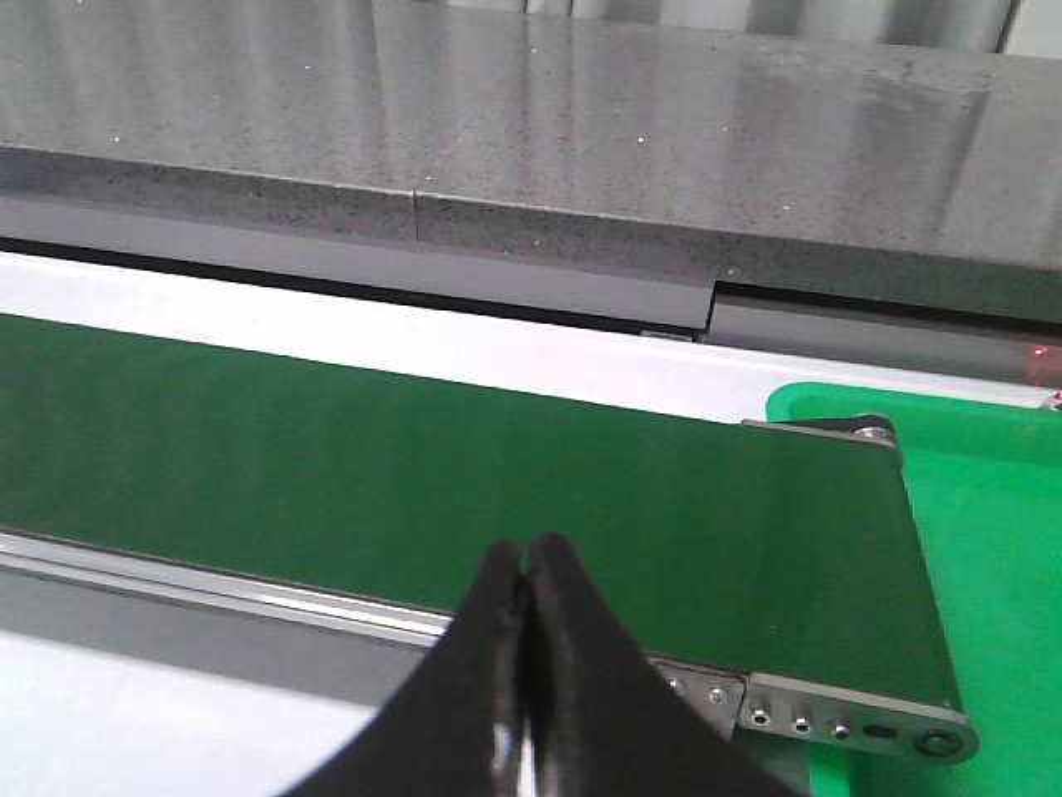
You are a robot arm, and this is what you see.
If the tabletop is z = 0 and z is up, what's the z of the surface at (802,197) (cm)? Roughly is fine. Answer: Its height is 9 centimetres.
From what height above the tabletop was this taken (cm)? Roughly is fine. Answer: It's 33 centimetres up.
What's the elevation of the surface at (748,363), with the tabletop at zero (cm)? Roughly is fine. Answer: It's 0 centimetres up.
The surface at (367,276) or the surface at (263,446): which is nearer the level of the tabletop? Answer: It's the surface at (367,276).
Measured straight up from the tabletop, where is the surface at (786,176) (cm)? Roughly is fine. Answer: It's 9 centimetres up.
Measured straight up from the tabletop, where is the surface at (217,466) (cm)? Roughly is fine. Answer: Its height is 7 centimetres.
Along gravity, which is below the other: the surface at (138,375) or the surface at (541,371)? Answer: It's the surface at (541,371).
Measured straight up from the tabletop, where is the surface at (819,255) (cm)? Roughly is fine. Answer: Its height is 9 centimetres.
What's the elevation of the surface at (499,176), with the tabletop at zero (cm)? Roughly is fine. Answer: It's 10 centimetres up.
